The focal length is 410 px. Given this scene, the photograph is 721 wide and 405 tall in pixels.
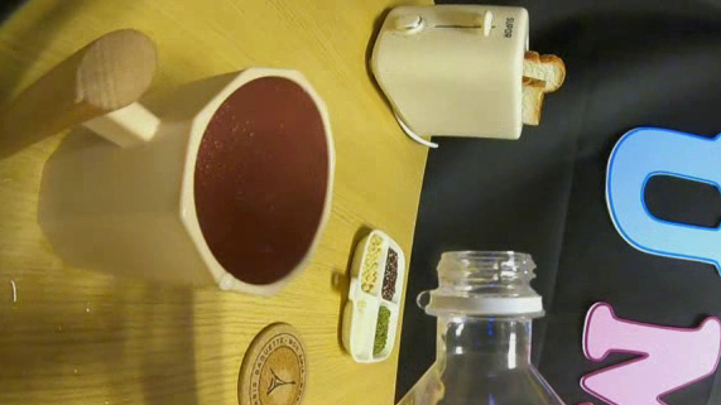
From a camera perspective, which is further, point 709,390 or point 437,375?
point 709,390

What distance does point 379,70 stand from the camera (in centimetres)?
43.6

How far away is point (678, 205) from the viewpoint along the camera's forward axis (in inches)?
24.02

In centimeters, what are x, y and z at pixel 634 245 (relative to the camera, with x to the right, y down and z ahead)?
(47.7, 6.4, 61.6)

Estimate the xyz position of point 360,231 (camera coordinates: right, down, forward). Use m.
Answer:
(0.000, 0.035, 0.437)

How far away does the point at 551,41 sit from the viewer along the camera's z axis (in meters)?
0.79

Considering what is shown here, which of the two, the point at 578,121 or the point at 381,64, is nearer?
the point at 381,64

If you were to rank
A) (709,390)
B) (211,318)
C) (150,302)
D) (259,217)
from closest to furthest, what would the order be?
1. (259,217)
2. (150,302)
3. (211,318)
4. (709,390)

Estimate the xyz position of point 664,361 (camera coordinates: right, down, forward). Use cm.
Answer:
(53.4, 30.1, 53.4)

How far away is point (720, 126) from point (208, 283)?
952mm

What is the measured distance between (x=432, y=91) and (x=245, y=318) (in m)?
0.33

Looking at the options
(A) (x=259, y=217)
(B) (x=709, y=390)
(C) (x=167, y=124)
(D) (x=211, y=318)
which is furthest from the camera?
(B) (x=709, y=390)

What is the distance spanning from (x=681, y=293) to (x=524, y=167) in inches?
15.66

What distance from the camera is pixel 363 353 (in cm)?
37.7

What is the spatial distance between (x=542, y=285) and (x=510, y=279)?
627 mm

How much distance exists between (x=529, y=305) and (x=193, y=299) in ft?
0.62

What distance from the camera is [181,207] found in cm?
8.7

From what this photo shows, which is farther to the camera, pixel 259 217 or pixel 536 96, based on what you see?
pixel 536 96

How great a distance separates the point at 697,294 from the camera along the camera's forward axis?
551 millimetres

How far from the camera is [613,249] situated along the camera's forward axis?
626mm

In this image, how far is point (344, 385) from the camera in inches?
14.33

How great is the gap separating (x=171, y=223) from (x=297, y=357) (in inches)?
9.28

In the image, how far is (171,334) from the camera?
197mm
